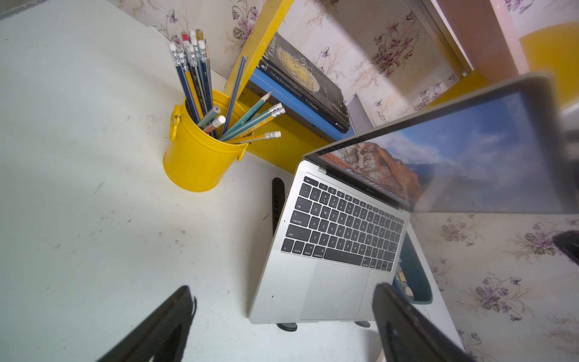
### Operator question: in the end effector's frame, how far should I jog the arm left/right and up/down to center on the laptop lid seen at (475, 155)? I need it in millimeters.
right: 159 mm, then up: 28 mm

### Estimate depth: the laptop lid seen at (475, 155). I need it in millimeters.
170 mm

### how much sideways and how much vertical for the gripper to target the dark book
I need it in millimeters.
left: 3 mm, then up: 95 mm

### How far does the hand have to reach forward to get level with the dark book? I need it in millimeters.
354 mm

